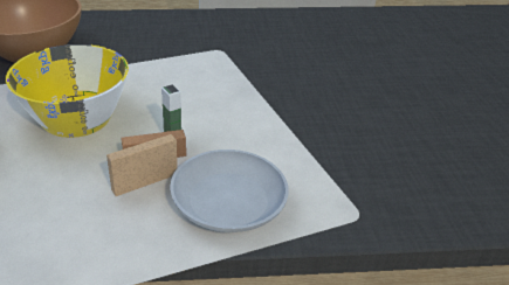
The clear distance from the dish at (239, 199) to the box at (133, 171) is 7 millimetres.
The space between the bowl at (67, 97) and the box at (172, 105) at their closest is 50 millimetres.
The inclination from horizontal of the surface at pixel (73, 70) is 66°.
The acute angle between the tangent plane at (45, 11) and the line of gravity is 31°.
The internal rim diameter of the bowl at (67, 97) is 135 millimetres.
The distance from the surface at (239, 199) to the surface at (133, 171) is 113 millimetres.
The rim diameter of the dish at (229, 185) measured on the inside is 114 millimetres.
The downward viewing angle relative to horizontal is 37°.
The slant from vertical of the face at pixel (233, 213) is 90°.
